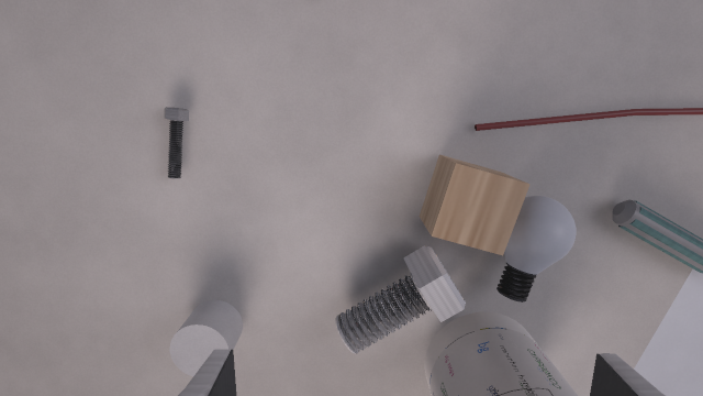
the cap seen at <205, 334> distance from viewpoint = 181 millimetres
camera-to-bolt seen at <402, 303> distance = 180 millimetres
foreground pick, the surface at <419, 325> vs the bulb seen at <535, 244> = The bulb seen at <535, 244>
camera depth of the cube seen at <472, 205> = 162 millimetres
